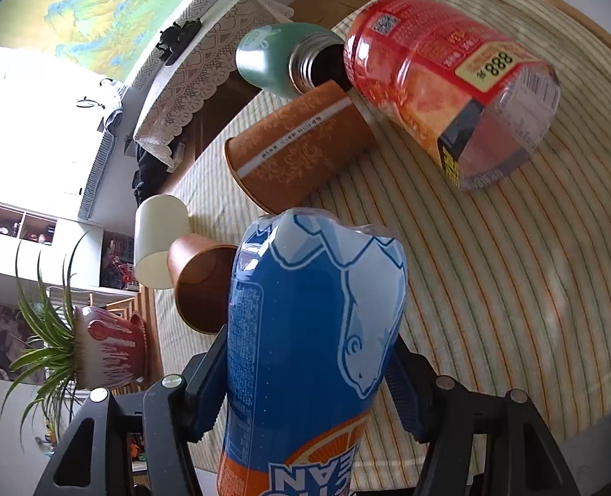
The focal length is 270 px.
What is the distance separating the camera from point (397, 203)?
0.16 meters

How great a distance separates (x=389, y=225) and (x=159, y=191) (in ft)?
4.87

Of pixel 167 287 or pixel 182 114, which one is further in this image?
pixel 182 114

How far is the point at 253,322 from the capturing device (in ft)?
0.24

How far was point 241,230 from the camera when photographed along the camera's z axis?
0.810 feet

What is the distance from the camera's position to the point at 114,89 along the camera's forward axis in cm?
117.6

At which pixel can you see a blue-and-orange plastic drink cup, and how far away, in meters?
[306, 306], 0.069 meters

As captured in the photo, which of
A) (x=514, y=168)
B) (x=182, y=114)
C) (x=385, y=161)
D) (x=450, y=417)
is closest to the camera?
(x=450, y=417)

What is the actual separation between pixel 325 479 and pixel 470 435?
0.163 ft

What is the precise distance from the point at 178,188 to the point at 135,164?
172.9 cm

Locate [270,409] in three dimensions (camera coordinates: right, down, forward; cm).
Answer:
(-1.0, 4.7, 6.7)

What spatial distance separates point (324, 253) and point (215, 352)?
2.12 inches

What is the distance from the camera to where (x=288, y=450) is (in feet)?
0.21

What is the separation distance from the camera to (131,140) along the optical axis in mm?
1371

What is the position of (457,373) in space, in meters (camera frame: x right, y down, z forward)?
(0.081, 0.066, 0.114)

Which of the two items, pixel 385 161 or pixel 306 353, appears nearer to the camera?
pixel 306 353

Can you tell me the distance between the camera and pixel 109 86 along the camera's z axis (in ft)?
4.75

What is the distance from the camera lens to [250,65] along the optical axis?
199 millimetres
